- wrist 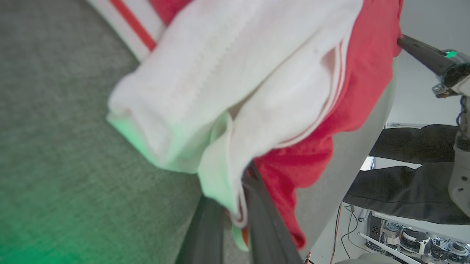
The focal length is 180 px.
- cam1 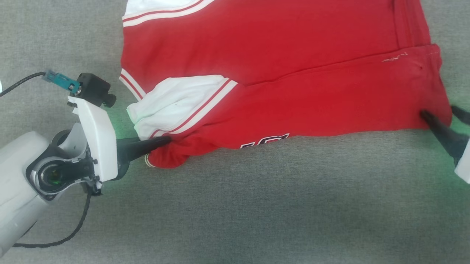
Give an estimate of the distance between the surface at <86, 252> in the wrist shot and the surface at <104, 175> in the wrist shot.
Looks like 1.2 inches.
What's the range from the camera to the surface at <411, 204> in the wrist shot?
Roughly 24.9 inches from the viewpoint.
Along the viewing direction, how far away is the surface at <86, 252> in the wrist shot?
Close to 2.5 inches.
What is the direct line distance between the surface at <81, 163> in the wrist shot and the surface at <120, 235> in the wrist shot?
I'd say 1.3 inches.
